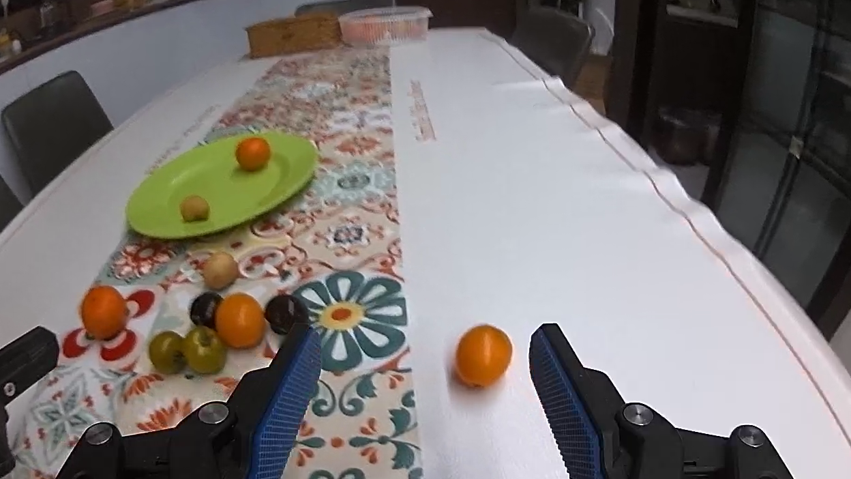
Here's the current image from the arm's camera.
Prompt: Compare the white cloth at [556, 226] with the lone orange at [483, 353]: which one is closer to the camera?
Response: The lone orange is the nearer one.

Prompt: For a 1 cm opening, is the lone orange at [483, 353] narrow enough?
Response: Nope.

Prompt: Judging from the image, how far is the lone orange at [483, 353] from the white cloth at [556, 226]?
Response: That's roughly 16.9 cm.

